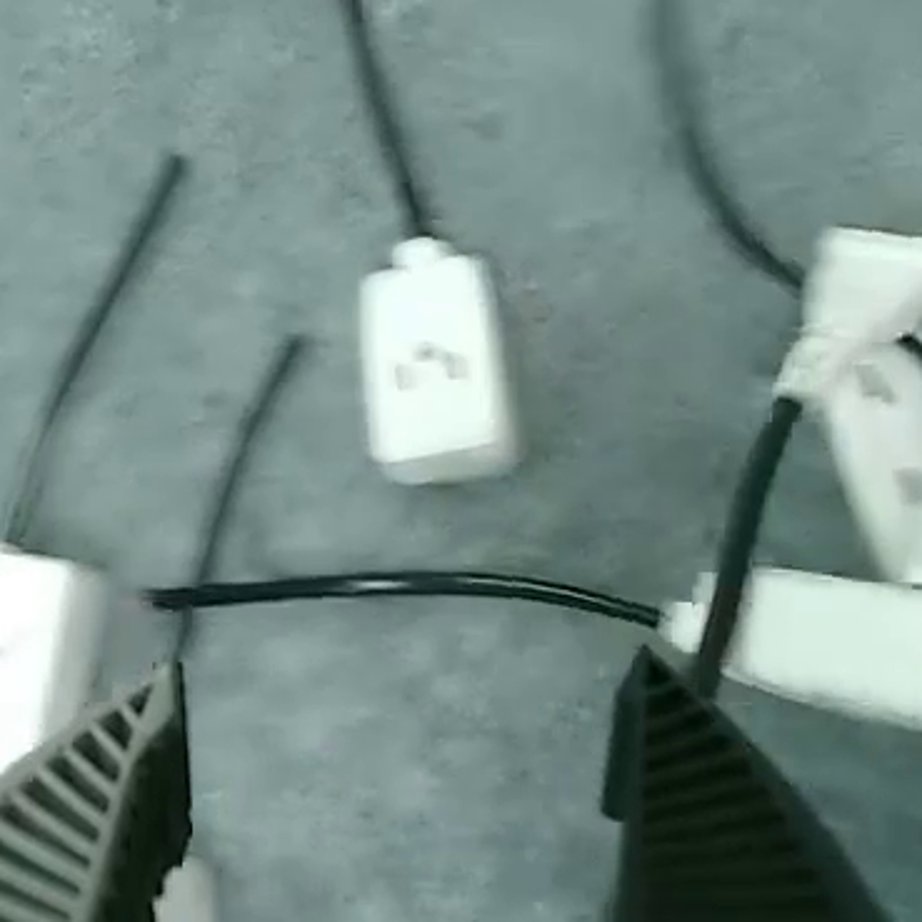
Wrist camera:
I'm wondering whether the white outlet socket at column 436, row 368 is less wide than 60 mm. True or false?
true
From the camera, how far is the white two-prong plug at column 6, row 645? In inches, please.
11 in
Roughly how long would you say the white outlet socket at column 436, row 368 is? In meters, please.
0.06 m
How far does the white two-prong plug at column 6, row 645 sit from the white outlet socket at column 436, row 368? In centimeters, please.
12 cm
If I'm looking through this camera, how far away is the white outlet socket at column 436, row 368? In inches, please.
10 in
